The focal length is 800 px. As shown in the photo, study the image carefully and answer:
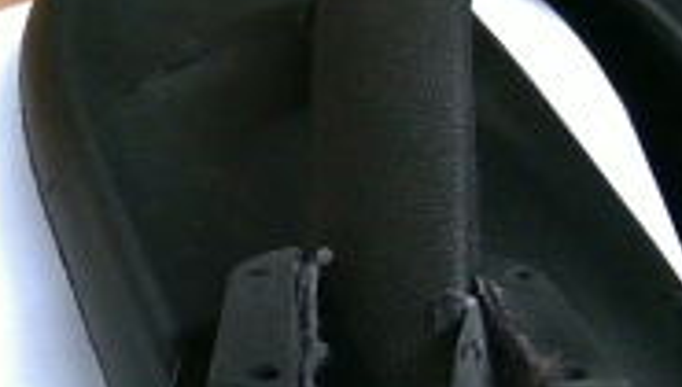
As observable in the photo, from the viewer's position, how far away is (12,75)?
18.9cm

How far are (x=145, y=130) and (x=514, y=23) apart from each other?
12.4cm

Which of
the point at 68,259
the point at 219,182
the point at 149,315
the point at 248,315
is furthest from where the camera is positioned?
the point at 219,182

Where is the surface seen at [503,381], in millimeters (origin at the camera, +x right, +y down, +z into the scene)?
(17, 20, 85)

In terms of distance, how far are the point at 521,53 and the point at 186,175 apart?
0.379ft

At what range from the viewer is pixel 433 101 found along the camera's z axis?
11.3 centimetres

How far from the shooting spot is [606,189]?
201 mm

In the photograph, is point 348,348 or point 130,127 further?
point 130,127

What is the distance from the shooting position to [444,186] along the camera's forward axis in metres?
0.103

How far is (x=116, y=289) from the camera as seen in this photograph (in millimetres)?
120

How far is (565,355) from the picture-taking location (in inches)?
3.17

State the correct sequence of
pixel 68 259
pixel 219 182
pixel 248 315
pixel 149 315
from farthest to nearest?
pixel 219 182 > pixel 68 259 > pixel 149 315 > pixel 248 315

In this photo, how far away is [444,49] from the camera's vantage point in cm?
12.1

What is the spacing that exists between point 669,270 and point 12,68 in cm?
16.2

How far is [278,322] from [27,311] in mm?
85

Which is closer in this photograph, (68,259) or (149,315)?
(149,315)

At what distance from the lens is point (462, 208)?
10.2 cm

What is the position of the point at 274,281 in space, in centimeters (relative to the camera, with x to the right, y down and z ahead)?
(-0.8, 1.1, 9.4)

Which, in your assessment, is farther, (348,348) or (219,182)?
(219,182)

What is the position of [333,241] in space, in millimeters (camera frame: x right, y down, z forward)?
(-1, 6, 104)

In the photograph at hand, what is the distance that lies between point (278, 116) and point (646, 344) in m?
0.096

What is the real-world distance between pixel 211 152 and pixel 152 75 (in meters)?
0.024

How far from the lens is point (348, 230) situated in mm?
104
